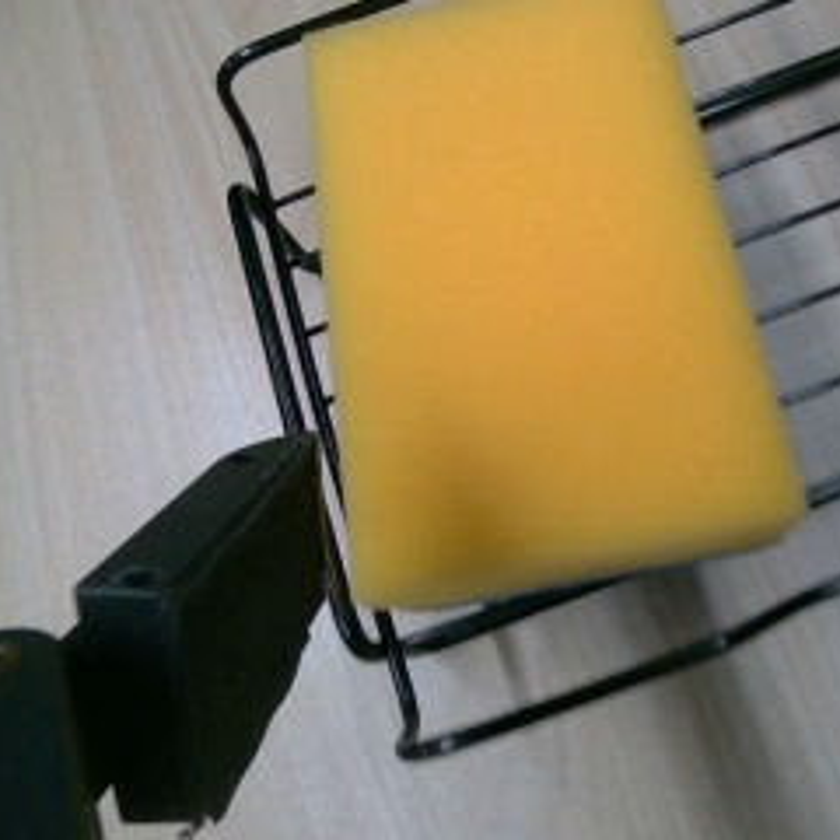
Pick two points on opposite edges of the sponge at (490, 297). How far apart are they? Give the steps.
Physical size ≈ 6.9 cm
Edges: (330, 326), (733, 254)
Apparent size = √((733 - 330)² + (326 - 254)²) = 409 px
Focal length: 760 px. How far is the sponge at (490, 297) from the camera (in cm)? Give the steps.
Depth = focal length · physical size / apparent size = 760 · 6.9 / 409 = 12.8 cm
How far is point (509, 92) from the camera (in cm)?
13.9
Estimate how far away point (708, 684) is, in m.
0.166
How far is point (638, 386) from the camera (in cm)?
11.9
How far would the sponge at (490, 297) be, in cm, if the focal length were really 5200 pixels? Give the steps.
Depth = focal length · physical size / apparent size = 5200 · 6.9 / 409 = 87.7 cm
